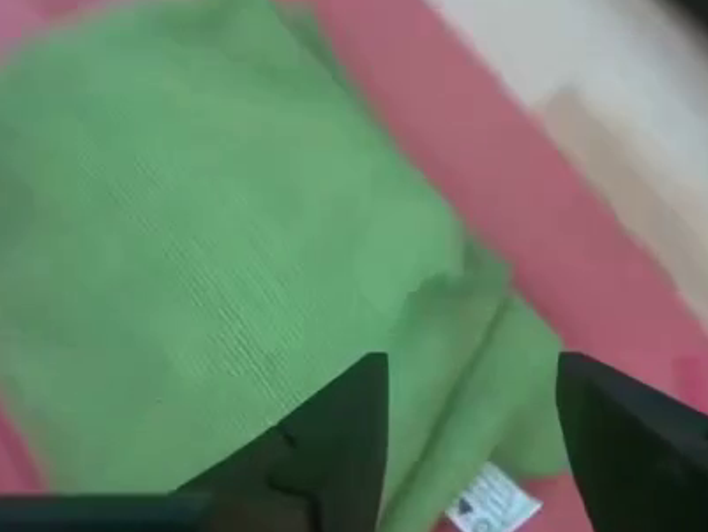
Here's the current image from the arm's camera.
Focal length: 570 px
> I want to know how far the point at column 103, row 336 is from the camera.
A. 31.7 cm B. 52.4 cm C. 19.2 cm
C. 19.2 cm
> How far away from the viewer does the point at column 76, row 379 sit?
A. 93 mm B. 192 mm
B. 192 mm
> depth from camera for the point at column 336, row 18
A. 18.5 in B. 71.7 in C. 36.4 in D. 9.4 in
D. 9.4 in
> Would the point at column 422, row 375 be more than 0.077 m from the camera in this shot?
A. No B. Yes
B. Yes
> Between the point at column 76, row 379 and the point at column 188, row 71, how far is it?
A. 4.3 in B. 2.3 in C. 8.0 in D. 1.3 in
A. 4.3 in
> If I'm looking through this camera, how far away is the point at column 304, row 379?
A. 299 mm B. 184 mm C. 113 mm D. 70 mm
B. 184 mm
